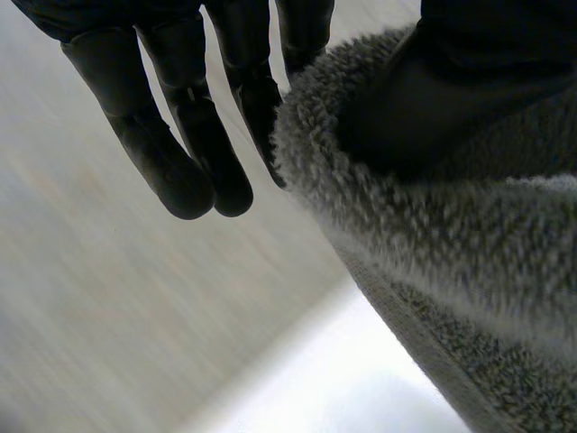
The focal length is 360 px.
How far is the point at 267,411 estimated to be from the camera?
501 mm

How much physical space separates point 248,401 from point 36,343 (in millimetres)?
332

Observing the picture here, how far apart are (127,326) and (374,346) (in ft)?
1.223

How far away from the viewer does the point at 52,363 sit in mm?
524

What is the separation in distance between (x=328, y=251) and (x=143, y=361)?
346 millimetres

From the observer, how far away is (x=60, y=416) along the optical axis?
52.3 cm

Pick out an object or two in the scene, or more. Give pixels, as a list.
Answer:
- grey fluffy towel [433,244]

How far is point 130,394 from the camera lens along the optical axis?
21.38 inches

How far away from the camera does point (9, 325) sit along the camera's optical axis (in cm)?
51.5

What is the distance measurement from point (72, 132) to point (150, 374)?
0.397 metres

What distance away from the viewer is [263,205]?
0.598m

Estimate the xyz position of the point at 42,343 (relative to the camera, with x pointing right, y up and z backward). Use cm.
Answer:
(-36.8, -18.5, -52.3)

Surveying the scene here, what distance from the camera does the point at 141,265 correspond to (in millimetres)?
555

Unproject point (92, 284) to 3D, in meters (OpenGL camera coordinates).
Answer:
(-0.302, -0.100, -0.540)

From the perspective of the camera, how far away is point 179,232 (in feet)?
1.866
